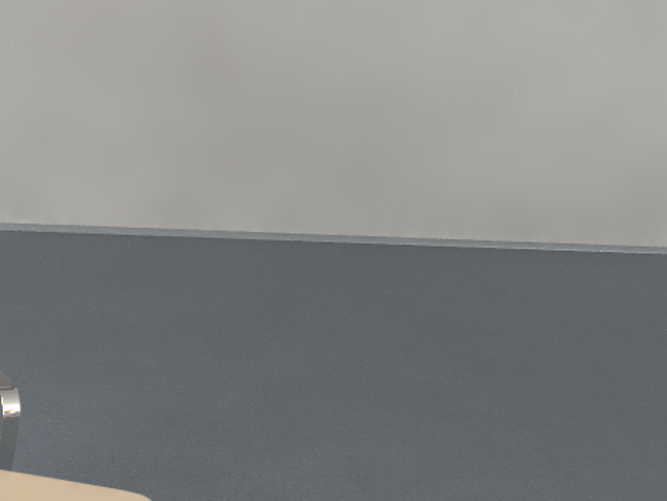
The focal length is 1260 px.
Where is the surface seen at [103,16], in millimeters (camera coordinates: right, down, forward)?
(-1081, -1091, 6046)

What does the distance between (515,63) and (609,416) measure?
226cm

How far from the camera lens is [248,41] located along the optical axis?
6.21 m

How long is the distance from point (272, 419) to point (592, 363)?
156 cm

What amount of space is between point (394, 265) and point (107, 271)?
143cm

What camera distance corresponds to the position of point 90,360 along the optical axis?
4.91 metres

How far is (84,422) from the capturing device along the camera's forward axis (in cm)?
442

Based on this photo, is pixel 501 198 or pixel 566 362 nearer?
pixel 566 362

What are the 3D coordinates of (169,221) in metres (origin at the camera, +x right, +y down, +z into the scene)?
(-0.83, -0.14, 6.43)

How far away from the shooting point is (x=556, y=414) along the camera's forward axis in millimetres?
4851

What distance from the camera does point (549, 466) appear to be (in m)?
4.44

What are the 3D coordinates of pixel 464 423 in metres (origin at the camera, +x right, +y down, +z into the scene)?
(0.49, 0.65, 4.70)

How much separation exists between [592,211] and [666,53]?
35.2 inches

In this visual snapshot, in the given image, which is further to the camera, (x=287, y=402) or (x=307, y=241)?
(x=307, y=241)

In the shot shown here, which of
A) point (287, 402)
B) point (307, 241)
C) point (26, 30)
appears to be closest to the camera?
point (287, 402)

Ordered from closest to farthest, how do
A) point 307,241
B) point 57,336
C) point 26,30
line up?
point 57,336
point 26,30
point 307,241

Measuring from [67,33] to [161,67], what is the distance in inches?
18.2

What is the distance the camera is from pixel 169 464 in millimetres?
4185

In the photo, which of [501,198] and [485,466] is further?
[501,198]

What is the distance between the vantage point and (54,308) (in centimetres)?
538

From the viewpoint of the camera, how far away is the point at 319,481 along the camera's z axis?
4.17 m

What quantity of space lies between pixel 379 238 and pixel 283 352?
5.31 ft

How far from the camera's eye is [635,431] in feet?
15.7
